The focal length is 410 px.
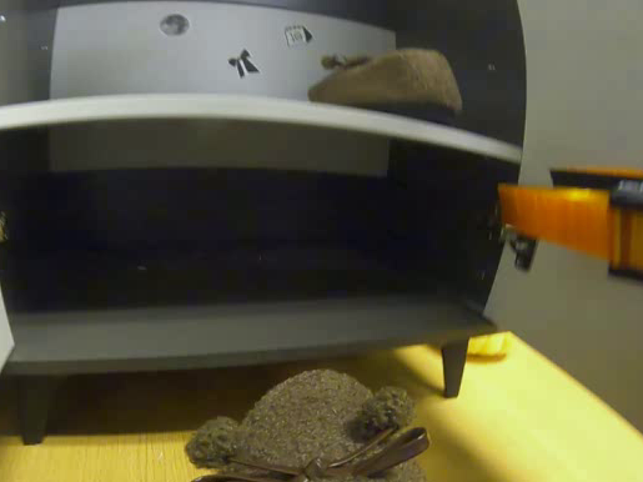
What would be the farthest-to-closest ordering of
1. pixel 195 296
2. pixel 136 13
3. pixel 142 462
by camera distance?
pixel 136 13 → pixel 195 296 → pixel 142 462

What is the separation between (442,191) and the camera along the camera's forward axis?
0.497 m

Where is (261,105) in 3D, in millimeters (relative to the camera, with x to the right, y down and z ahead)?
(-35, -105, 255)

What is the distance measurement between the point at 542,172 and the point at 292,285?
0.297 m

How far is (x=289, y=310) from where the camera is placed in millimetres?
364

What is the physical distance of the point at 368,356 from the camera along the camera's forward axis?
0.522 meters

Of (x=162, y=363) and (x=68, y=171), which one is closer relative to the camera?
(x=162, y=363)

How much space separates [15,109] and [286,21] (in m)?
0.430

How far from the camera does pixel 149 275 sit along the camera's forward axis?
399 mm

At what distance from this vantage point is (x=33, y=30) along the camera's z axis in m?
0.293

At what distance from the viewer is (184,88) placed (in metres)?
0.475

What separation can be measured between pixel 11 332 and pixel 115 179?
299 mm

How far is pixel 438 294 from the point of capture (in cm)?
46.0

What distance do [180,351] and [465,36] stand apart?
1.712 feet

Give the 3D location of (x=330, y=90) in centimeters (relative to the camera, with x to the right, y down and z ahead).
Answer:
(1.8, -18.8, 41.3)

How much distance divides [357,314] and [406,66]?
268 millimetres

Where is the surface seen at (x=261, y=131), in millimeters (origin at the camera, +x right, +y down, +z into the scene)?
(-77, -177, 542)

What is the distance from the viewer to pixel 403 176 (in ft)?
1.899

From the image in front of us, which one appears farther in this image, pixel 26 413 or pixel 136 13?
pixel 136 13

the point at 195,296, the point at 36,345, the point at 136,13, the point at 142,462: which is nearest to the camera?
the point at 36,345

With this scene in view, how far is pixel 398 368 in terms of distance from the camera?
50.1 cm

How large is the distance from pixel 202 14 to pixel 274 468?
1.887 ft

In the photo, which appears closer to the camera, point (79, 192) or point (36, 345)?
point (36, 345)
